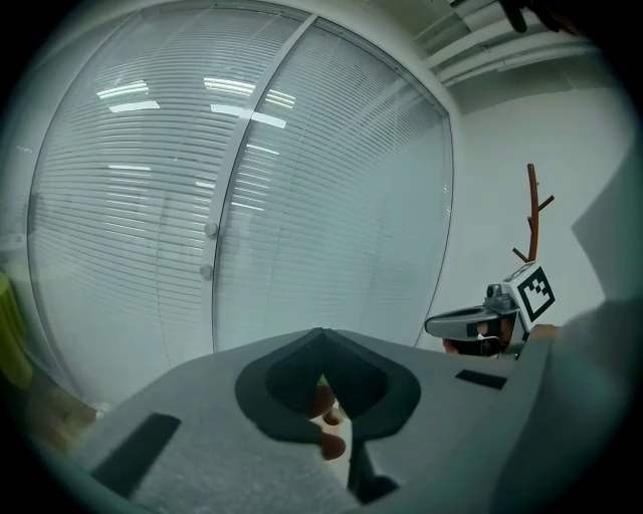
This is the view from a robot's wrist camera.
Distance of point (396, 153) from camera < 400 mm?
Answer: No
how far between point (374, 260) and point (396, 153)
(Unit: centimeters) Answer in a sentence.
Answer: In the real scene, point (374, 260) and point (396, 153) are separated by 46.2 cm, point to point.
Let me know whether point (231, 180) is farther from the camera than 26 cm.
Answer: Yes
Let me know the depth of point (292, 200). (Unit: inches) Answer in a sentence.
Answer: The camera sees point (292, 200) at a depth of 16.1 in.
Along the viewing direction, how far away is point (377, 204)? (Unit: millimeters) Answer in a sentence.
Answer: Point (377, 204) is at a depth of 523 mm.
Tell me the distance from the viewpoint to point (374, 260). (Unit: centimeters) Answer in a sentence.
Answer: Point (374, 260) is at a depth of 55.5 cm.
